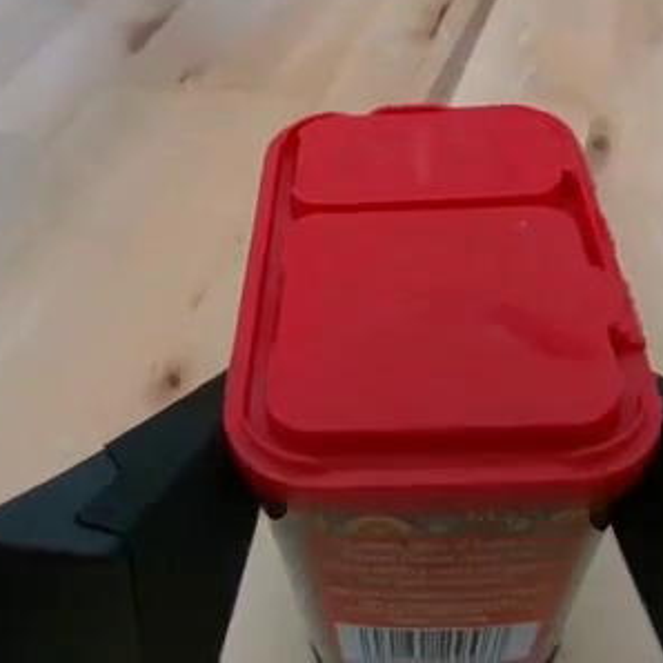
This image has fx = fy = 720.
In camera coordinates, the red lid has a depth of 82 millimeters.
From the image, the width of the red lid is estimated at 45 millimeters.
